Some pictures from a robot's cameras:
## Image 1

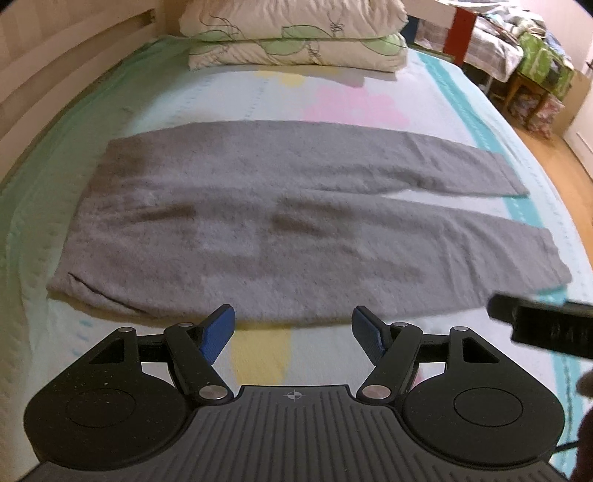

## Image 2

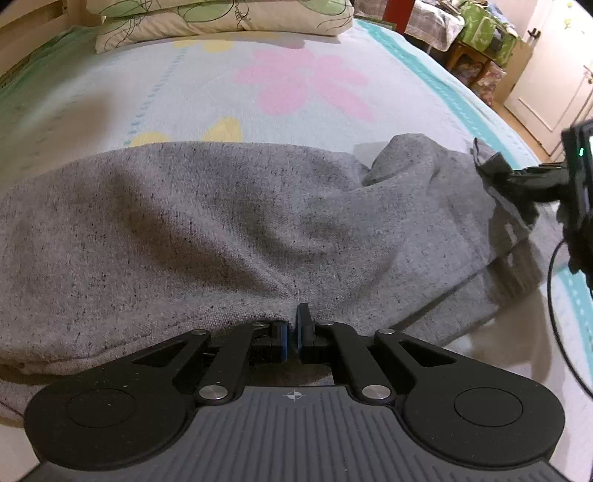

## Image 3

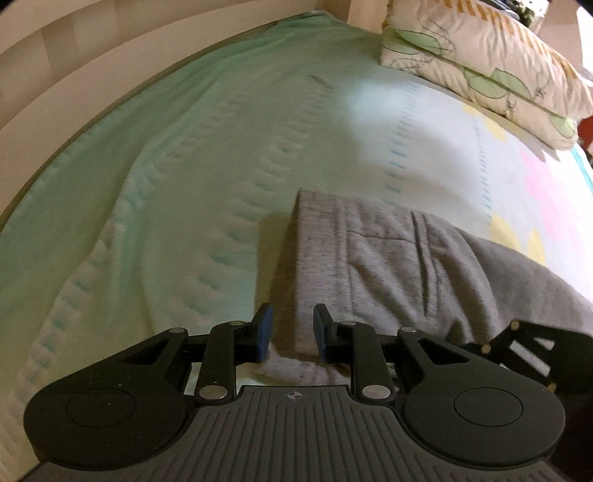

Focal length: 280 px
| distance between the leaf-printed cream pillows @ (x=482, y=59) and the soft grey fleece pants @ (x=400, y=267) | 61.8 cm |
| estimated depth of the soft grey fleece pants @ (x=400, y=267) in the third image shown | 20.5 cm |
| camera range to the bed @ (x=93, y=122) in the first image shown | 48.9 cm |
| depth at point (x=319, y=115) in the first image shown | 50.1 cm |
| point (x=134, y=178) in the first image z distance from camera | 38.3 cm |
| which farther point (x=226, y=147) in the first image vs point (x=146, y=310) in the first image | point (x=226, y=147) in the first image |
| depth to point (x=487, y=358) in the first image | 7.1 cm |
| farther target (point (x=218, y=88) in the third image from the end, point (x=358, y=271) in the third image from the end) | point (x=218, y=88) in the third image from the end |
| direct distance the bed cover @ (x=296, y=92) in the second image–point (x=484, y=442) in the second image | 38.8 cm |
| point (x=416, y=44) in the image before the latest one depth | 122.6 cm |
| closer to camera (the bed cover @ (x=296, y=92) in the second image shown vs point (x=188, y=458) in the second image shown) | point (x=188, y=458) in the second image shown |
